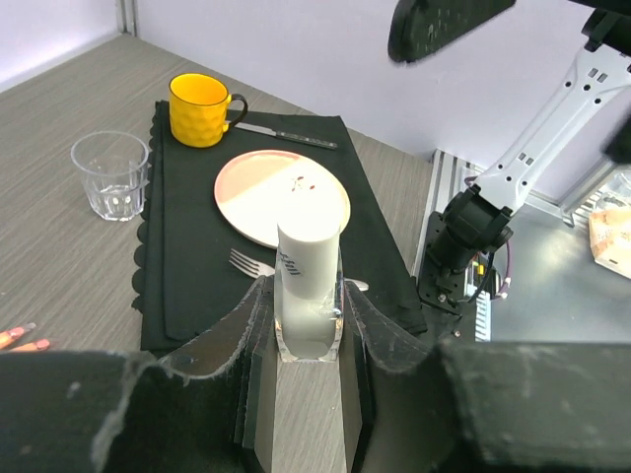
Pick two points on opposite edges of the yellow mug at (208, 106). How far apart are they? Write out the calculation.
True span ≈ 10.9 cm
Opposite edges: (208, 76), (208, 146)
Span in pixels = 146 - 76 = 70 px
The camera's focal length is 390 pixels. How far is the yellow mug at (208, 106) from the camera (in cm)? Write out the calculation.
Depth = focal length * true span / span in pixels = 390 * 10.9 / 70 = 60.7 cm
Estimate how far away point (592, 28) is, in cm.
38.1
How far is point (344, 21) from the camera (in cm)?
69.6
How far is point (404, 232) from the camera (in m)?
0.639
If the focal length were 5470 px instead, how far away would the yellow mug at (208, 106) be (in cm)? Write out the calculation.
Depth = focal length * true span / span in pixels = 5470 * 10.9 / 70 = 851.8 cm
